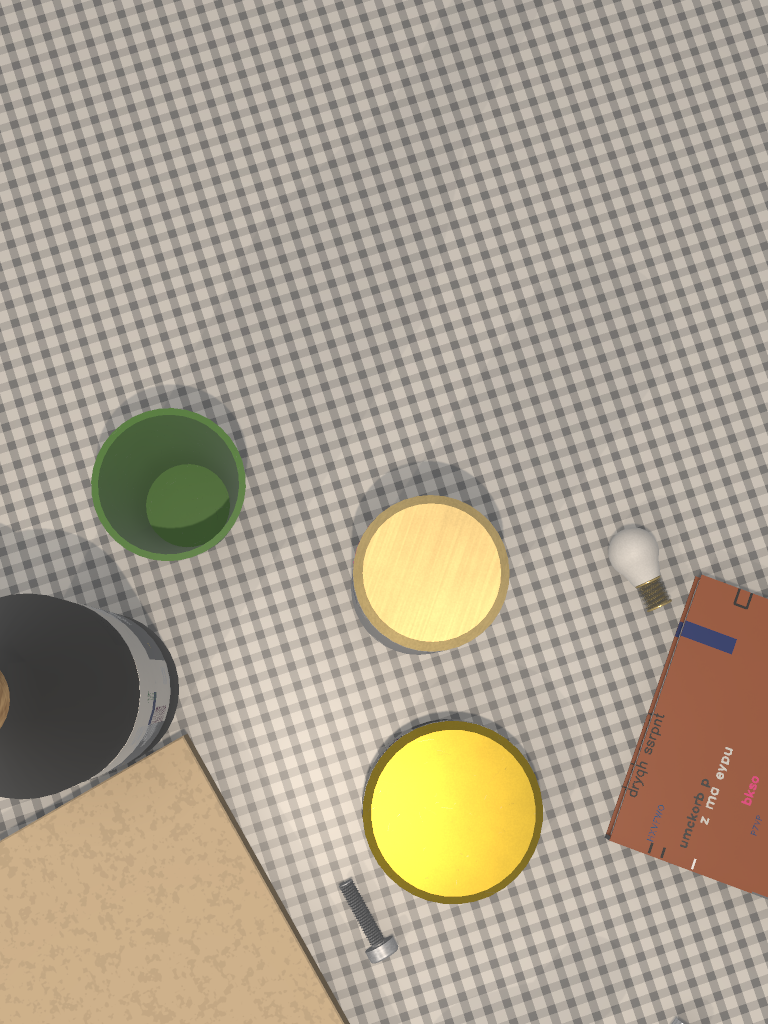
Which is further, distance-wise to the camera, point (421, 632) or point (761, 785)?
point (761, 785)

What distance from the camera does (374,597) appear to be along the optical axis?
2.131 ft

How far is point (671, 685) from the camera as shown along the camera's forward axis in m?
0.76

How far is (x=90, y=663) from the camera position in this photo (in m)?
0.56

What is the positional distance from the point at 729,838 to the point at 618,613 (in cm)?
12.0

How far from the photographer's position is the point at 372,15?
80.2 centimetres

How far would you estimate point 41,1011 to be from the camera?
28.48 inches

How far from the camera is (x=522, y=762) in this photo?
73.2 cm

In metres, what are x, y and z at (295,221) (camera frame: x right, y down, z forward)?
(-0.045, -0.147, 0.790)

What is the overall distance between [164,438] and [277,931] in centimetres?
23.7

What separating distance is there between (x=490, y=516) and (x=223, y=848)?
0.680 ft

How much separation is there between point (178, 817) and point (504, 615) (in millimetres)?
186

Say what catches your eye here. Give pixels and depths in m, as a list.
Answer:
- bolt [368,925]: 0.745 m
- cup [168,484]: 0.770 m

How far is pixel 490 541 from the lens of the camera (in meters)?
0.65

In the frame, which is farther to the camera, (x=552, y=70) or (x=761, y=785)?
(x=552, y=70)

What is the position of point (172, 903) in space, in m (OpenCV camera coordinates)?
(-0.099, 0.184, 0.730)

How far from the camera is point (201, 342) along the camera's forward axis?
0.78 metres

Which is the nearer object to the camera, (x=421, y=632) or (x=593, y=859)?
(x=421, y=632)
